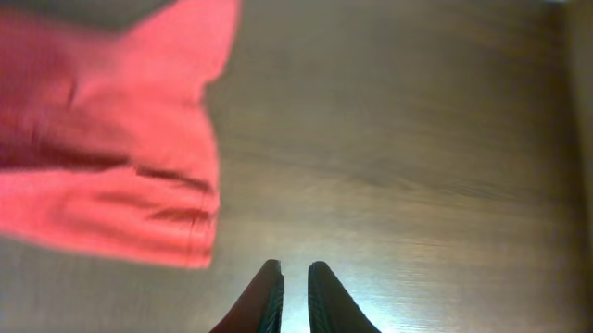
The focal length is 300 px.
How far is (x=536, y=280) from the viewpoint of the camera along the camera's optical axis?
1.526 feet

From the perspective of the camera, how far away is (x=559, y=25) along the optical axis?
2.000 ft

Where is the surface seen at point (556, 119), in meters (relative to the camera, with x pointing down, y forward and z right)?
(-0.085, 0.552, 0.487)

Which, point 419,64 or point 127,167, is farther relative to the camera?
point 419,64

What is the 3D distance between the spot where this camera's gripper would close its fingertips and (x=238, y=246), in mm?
266

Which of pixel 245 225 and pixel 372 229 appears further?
pixel 372 229

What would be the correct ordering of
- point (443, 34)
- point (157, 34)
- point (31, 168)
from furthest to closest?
point (443, 34)
point (157, 34)
point (31, 168)

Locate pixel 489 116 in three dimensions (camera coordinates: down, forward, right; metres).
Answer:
(-0.084, 0.503, 0.330)

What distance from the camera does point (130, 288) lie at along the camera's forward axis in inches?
12.10

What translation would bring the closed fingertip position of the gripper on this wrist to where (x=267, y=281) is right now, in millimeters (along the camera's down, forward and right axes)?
(-5, -19, -7)

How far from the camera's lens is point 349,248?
38.6cm

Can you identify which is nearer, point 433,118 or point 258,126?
point 258,126

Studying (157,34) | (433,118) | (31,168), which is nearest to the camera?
(31,168)

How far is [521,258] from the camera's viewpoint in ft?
1.525

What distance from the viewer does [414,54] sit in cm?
48.0

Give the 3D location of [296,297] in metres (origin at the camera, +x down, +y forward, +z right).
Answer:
(0.156, 0.354, 0.004)

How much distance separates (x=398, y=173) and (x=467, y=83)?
0.719 ft

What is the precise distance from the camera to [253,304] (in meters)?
0.064

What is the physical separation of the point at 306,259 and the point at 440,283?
0.659 ft

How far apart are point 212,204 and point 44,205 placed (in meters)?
0.162

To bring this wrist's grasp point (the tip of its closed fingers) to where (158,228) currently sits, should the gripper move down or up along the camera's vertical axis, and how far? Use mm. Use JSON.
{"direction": "down", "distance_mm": 34}

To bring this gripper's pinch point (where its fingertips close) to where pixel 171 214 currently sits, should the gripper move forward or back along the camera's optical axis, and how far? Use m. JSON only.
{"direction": "forward", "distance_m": 0.236}

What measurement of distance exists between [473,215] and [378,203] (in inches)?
6.52

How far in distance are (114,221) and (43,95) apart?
15.4 centimetres

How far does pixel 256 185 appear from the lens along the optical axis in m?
0.366

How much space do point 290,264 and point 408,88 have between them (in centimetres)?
31.6

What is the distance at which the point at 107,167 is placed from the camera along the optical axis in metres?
0.320
